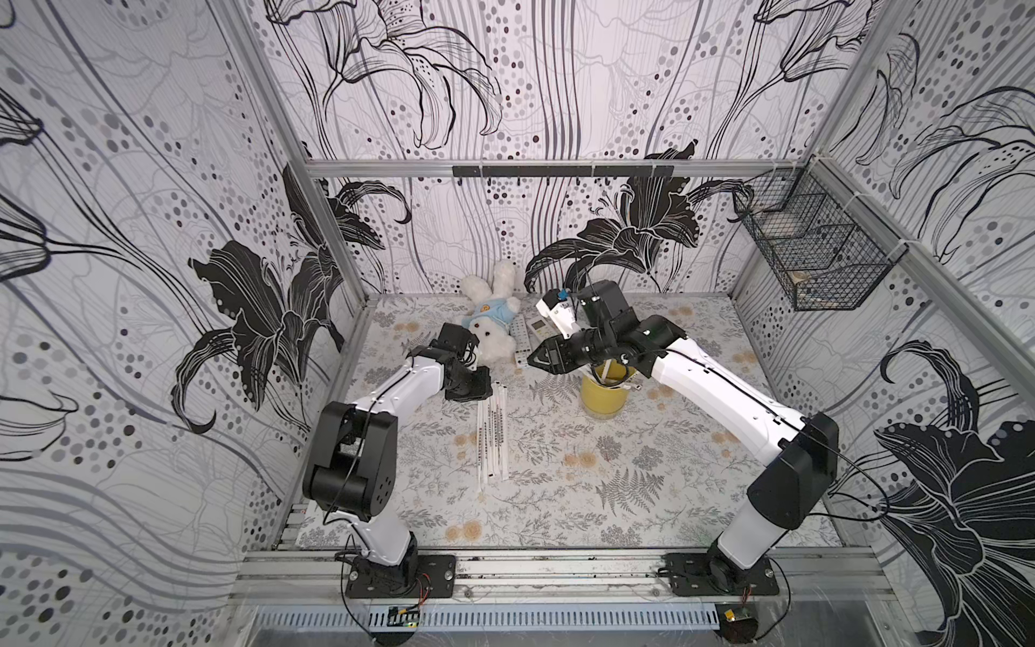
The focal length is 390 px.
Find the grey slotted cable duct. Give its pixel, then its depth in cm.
(673, 619), 71.3 cm
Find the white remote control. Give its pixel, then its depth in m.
(518, 329), 1.131 m
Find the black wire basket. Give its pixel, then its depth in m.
(817, 238), 0.910 m
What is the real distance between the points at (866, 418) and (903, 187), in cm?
44.4
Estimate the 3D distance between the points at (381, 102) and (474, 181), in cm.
25.6
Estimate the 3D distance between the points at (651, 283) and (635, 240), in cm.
18.1
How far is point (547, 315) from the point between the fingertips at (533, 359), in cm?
10.5
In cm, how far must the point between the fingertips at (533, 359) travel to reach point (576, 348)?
12.4
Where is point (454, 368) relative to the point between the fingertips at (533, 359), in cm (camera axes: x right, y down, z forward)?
-14.5, 1.3, -5.0
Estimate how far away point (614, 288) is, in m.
0.603
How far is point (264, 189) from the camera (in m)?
0.821
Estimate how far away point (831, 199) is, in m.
0.843
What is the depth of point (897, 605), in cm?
72.3
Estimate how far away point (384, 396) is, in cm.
53.9
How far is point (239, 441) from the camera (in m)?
0.770
